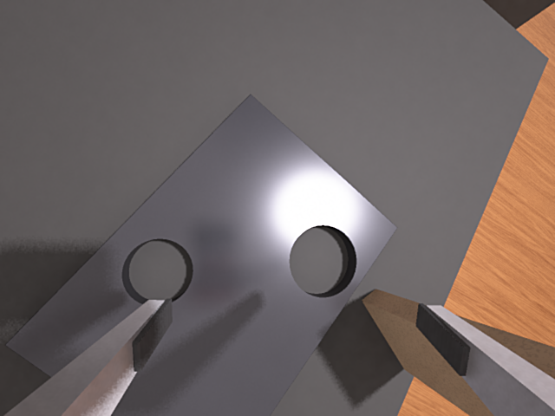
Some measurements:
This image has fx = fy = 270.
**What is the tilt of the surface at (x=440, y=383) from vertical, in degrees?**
approx. 0 degrees

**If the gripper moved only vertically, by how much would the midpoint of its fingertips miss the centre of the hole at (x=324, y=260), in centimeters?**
approx. 5.0 centimetres

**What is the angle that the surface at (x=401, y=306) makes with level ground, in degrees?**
approx. 90 degrees

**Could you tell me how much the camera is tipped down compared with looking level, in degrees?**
approx. 76 degrees

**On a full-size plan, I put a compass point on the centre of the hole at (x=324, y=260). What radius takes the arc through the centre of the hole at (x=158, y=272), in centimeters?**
approx. 11.2 centimetres

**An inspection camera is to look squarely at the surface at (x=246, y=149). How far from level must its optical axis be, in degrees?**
approx. 90 degrees

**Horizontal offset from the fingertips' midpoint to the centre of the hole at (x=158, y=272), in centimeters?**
approx. 6.2 centimetres

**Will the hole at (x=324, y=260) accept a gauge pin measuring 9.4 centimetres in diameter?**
no

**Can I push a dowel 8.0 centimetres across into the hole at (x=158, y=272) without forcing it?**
no

